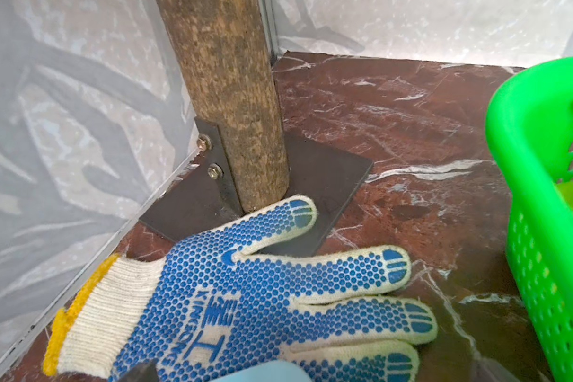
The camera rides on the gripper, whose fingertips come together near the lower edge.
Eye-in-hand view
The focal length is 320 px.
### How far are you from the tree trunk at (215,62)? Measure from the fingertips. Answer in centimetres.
14.6 centimeters

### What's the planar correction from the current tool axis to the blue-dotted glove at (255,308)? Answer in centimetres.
left by 3.6 centimeters / down by 5.6 centimeters

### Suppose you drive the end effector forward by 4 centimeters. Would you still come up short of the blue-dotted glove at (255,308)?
yes

